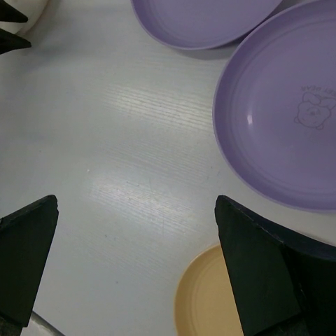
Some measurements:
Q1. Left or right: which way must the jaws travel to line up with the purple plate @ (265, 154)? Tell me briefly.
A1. The purple plate @ (265, 154)? right.

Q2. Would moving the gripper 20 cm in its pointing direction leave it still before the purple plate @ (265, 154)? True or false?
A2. False

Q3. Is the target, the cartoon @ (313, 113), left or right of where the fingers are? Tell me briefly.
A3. Going by the photo, right.

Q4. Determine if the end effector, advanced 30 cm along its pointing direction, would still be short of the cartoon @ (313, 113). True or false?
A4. False

